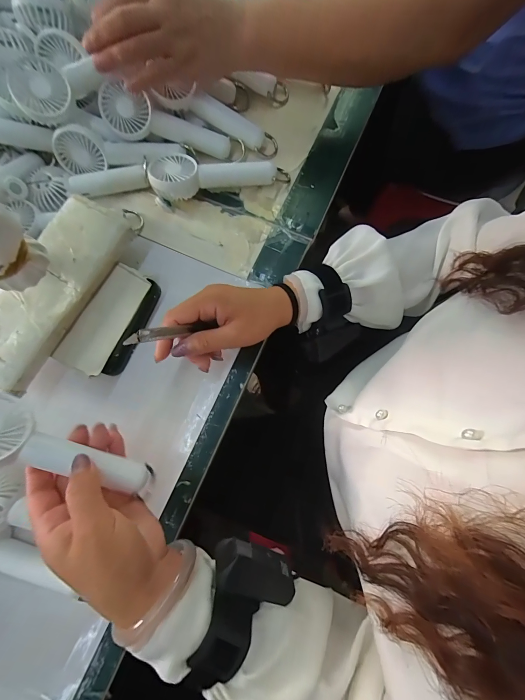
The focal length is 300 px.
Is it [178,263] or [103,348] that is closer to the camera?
[103,348]

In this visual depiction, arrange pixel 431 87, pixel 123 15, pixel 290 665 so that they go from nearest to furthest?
1. pixel 290 665
2. pixel 123 15
3. pixel 431 87

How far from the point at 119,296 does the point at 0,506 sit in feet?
0.732

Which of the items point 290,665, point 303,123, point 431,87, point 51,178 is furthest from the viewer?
point 431,87

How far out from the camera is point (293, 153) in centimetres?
40.0

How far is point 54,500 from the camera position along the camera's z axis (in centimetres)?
23.2

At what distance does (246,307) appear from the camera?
0.273 metres

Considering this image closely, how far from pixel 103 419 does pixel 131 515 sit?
0.417 ft

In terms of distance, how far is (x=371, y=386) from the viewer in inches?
10.94

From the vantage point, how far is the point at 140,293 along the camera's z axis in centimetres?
32.0

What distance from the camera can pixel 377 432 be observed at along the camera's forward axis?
9.83 inches

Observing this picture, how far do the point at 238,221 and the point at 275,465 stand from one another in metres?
0.394

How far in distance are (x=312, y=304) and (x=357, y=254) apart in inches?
2.75

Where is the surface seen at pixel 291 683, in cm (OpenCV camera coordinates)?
(2.1, 23.7, 21.4)

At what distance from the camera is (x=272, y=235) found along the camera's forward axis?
0.370 m

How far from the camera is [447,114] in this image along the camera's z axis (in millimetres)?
491

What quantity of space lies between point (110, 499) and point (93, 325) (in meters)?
0.173

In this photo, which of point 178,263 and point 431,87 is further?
point 431,87

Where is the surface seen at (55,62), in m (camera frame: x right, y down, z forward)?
(-0.230, -0.320, 0.334)

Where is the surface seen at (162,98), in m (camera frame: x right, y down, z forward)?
(-0.115, -0.289, 0.345)

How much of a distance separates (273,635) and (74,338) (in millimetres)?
318

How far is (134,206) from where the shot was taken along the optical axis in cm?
37.4

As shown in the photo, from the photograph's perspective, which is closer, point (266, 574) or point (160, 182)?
point (266, 574)
